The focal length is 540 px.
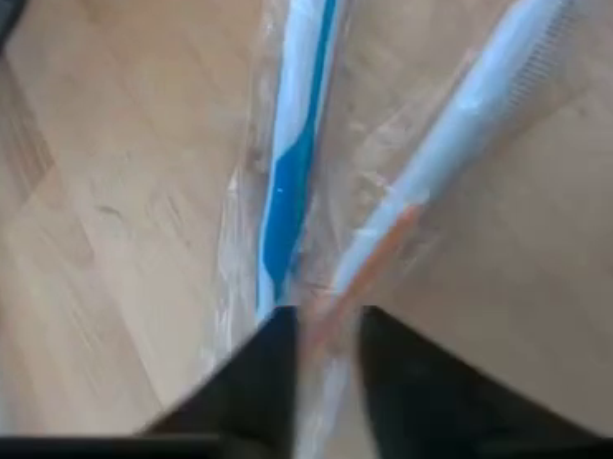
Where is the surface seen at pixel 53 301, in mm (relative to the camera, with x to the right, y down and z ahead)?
(-94, 27, 192)

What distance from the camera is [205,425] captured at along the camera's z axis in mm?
59

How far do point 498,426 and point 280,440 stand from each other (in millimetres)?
24

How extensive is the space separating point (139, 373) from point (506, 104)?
13.2cm

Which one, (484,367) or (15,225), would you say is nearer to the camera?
(484,367)

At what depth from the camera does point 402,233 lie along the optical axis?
116mm

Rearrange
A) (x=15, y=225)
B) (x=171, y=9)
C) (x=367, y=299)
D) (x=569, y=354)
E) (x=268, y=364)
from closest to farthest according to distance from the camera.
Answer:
(x=268, y=364) < (x=569, y=354) < (x=367, y=299) < (x=171, y=9) < (x=15, y=225)

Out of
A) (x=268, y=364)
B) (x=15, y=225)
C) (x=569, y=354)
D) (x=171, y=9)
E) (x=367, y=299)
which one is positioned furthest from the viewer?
(x=15, y=225)

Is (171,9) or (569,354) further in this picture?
(171,9)

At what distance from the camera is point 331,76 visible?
0.12 meters

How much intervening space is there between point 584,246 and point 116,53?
5.47 inches

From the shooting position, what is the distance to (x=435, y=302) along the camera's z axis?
0.371 ft

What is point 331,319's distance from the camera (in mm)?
126

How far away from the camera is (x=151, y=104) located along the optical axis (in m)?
0.16

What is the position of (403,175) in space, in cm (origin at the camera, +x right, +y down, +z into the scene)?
(2.1, -1.1, 11.5)

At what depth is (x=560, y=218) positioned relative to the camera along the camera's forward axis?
0.10 m

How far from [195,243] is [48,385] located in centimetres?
10.1

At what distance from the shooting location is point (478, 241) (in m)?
0.11

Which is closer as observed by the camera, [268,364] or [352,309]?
[268,364]

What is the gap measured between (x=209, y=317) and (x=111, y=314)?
0.147ft

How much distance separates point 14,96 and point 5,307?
85 mm

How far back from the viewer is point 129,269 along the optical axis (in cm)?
16.6

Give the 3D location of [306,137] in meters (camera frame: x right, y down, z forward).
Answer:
(0.000, -0.021, 0.121)
